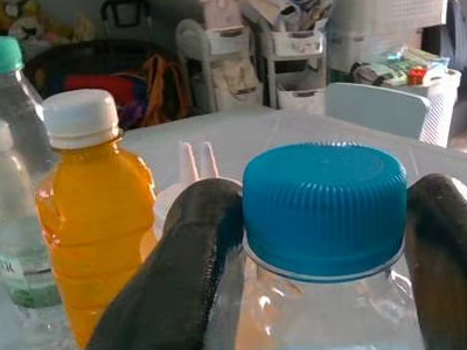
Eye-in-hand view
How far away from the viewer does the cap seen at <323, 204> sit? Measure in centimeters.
8.4 cm.
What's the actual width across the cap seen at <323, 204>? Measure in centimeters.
3.1 cm.
